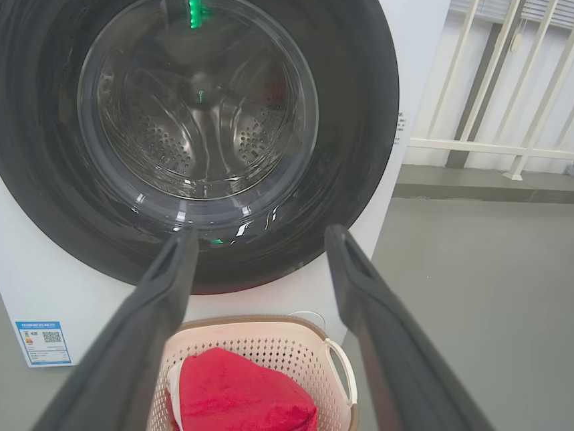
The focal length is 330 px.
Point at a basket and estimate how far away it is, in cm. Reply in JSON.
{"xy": [285, 345], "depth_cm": 60.4}
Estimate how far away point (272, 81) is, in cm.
44.3
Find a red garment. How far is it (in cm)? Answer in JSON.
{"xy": [241, 396], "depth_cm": 49.7}
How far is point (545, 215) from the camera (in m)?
1.52
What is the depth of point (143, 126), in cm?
46.8
